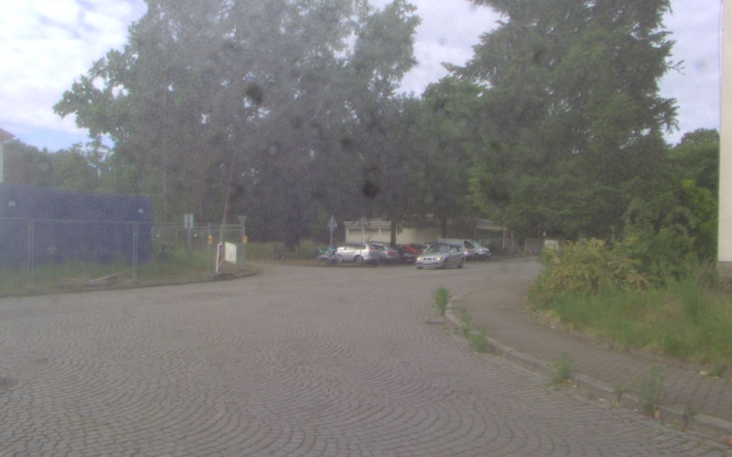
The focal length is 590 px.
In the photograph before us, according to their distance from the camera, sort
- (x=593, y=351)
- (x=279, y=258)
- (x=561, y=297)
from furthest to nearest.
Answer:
1. (x=279, y=258)
2. (x=561, y=297)
3. (x=593, y=351)

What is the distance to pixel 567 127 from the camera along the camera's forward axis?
51.0ft

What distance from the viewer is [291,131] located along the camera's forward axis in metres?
45.0

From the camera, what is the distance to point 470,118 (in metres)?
17.8

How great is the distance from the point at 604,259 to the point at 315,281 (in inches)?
438

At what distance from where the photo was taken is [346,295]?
17427 millimetres

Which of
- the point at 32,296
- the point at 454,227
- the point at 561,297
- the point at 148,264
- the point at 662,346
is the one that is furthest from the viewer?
the point at 454,227

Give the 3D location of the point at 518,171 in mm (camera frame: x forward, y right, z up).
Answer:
(17250, 4277, 1559)

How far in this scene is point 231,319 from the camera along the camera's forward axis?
1125 cm

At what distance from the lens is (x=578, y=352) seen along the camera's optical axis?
8.77 m

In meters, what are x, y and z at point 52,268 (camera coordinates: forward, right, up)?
(18.68, -10.26, -1.26)

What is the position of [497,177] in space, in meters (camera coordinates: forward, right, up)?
(16.51, 3.53, 1.33)

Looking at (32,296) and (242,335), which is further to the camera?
(32,296)

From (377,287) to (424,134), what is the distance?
3677 cm

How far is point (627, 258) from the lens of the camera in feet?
43.2

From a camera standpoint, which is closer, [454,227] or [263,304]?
[263,304]

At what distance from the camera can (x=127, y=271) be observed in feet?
67.1

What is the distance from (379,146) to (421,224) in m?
16.5

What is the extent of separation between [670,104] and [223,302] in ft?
48.1

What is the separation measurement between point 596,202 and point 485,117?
385 cm

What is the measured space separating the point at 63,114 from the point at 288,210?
125 ft

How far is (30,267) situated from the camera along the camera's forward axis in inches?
745
